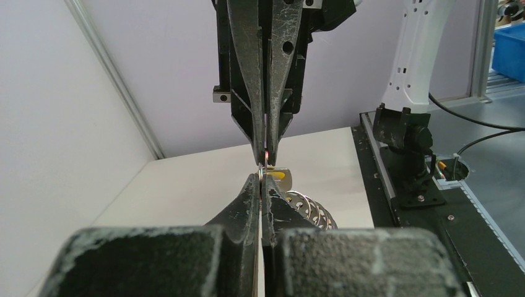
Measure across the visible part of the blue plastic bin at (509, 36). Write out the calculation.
Actual span ≈ 13.6 cm
Edges: (508, 28), (508, 77)
Span in the image = 77 - 28 = 49 px
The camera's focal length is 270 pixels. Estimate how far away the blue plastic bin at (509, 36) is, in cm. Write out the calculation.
Depth = focal length * actual span / span in the image = 270 * 13.6 / 49 = 74.9 cm
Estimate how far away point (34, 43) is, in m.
0.634
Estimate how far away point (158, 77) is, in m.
0.847
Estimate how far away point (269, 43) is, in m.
0.182
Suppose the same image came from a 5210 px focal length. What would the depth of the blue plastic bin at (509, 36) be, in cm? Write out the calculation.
Depth = focal length * actual span / span in the image = 5210 * 13.6 / 49 = 1446.0 cm
